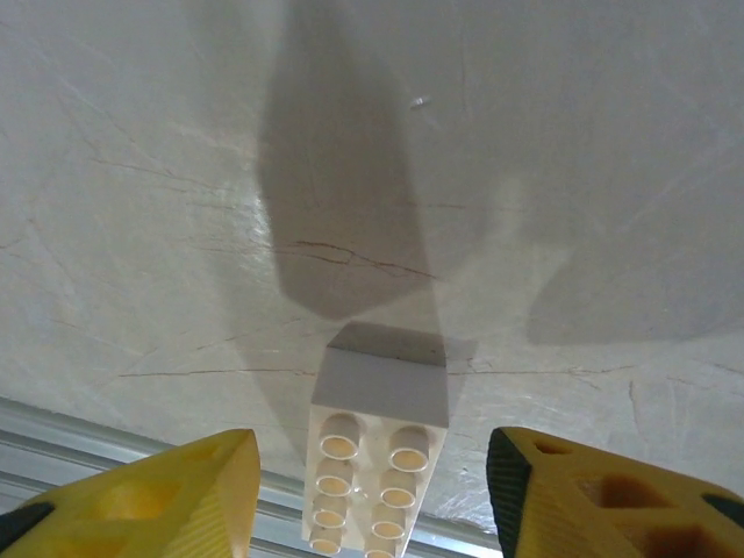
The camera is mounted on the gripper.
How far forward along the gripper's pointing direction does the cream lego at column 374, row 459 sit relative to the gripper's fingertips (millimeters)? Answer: About 13 mm.
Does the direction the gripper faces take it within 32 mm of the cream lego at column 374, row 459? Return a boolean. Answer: true
